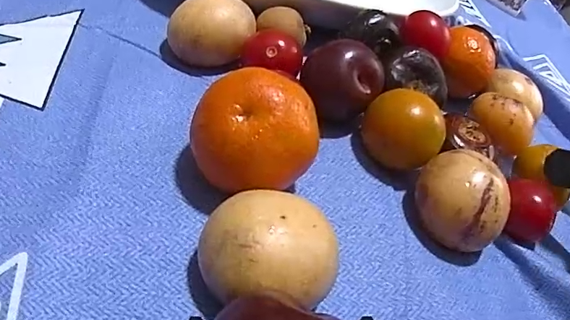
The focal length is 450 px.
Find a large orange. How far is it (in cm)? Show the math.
Position in the image: (254, 128)
Opposite edges: (190, 135), (317, 123)
Size in pixels = √((317 - 190)² + (135 - 123)²) = 128 px
True size ≈ 4.5 cm
Distance = focal length × true size / size in pixels = 450 × 4.5 / 128 = 15.8 cm
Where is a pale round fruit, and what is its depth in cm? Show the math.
Position in the image: (268, 248)
Opposite edges: (198, 243), (338, 254)
Size in pixels = √((338 - 198)² + (254 - 243)²) = 140 px
True size ≈ 4.3 cm
Distance = focal length × true size / size in pixels = 450 × 4.3 / 140 = 13.8 cm
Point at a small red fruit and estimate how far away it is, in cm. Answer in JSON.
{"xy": [529, 208], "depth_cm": 18.5}
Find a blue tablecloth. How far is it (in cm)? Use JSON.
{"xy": [69, 208], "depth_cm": 14.8}
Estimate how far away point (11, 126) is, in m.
0.163
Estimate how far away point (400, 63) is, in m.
0.206
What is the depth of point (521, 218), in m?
0.187
